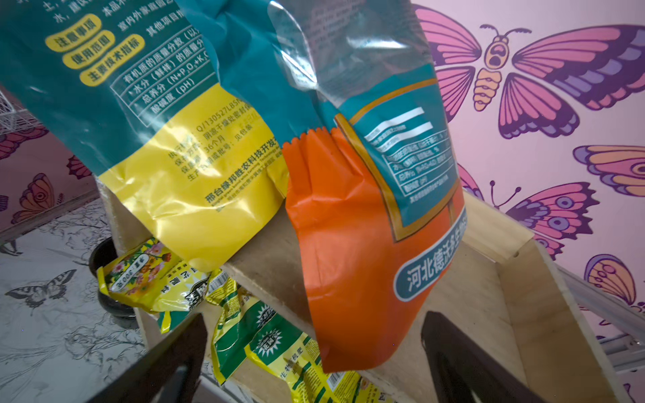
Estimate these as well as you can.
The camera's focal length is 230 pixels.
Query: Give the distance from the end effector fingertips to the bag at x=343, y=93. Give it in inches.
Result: 4.0 in.
